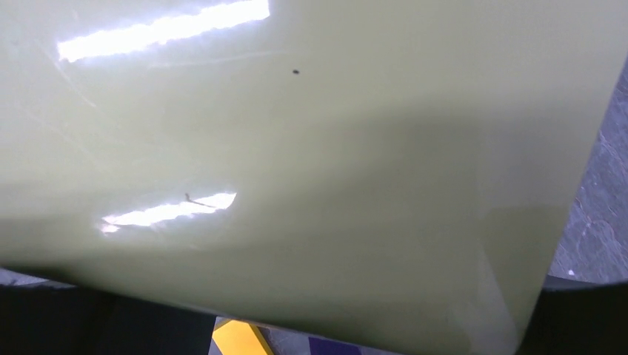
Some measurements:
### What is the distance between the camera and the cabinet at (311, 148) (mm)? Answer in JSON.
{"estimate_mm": 49}

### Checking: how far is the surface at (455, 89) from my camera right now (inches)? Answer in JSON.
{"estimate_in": 1.8}

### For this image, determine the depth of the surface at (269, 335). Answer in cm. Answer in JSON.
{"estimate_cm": 22.7}

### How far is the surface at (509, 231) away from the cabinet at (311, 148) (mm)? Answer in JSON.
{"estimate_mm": 34}

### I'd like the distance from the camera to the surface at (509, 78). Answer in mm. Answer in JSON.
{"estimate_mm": 44}

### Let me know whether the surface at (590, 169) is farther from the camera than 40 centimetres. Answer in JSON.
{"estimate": false}

